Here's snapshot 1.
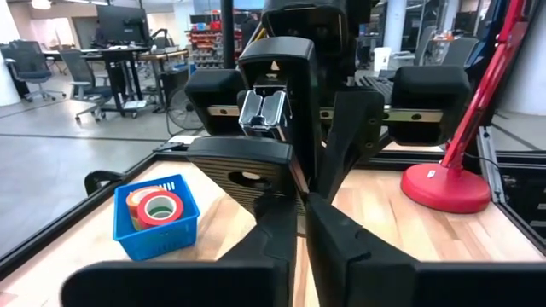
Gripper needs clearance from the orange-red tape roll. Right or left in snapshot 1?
Right

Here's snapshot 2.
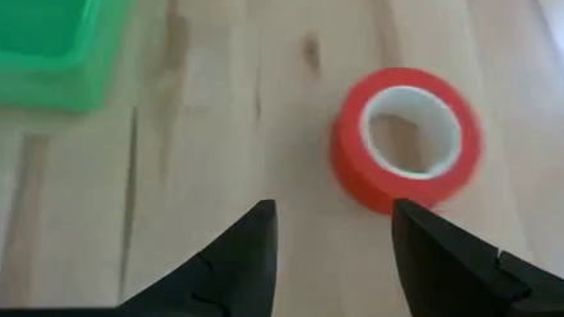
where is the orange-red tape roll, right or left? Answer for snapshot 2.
Right

